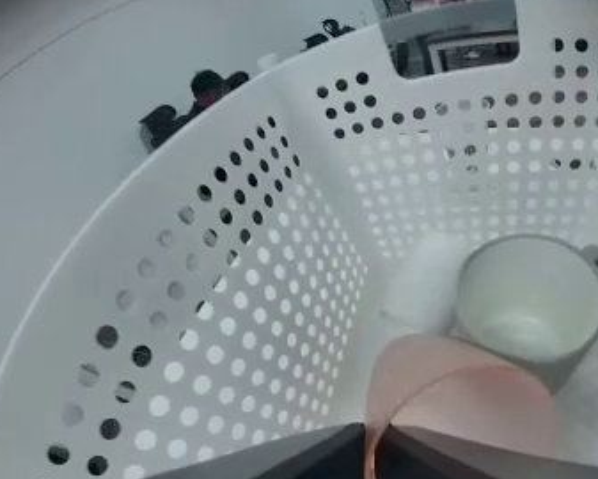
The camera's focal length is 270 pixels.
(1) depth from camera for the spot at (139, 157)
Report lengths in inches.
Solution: Maybe 84 in.
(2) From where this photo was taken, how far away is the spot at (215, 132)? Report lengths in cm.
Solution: Close to 16 cm.
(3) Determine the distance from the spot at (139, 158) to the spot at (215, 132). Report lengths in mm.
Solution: 2406 mm
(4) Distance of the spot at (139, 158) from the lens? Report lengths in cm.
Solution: Depth: 213 cm.
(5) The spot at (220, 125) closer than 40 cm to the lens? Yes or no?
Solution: yes
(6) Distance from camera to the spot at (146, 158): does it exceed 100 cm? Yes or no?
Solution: yes
